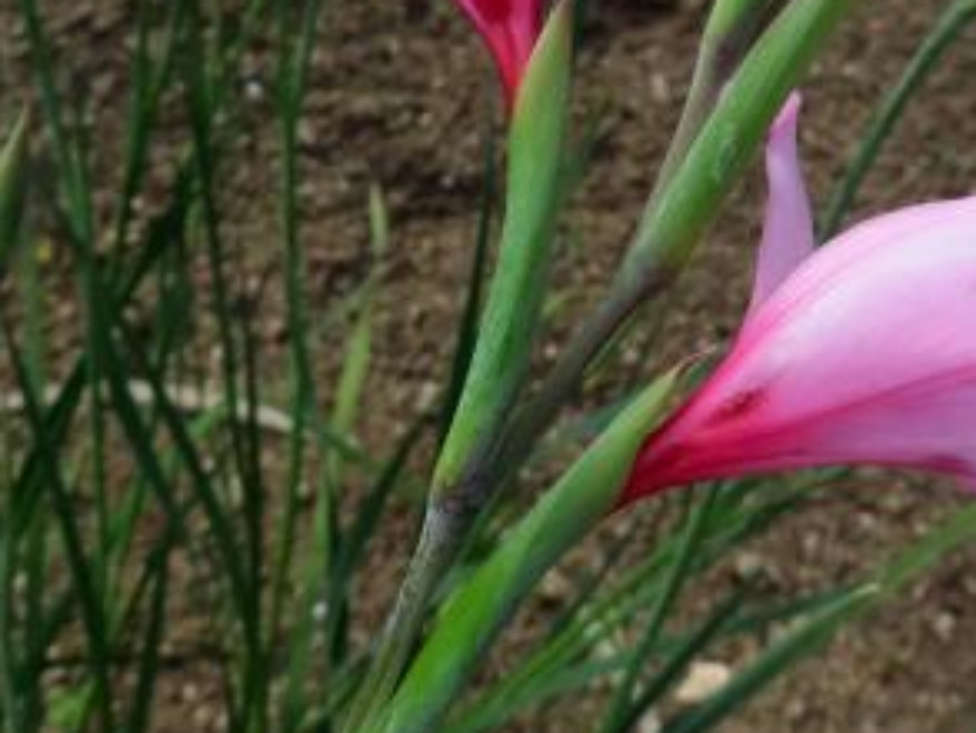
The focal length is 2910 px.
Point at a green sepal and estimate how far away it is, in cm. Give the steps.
Pixel: (514, 258)
Edge pixels: (464, 484), (567, 8)
Apparent size = √((567 - 464)² + (484 - 8)²) = 487 px
True size ≈ 4.4 cm
Depth = focal length · true size / apparent size = 2910 · 4.4 / 487 = 26.3 cm
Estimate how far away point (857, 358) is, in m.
0.264
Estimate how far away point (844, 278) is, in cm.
26.6
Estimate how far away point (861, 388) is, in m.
0.265
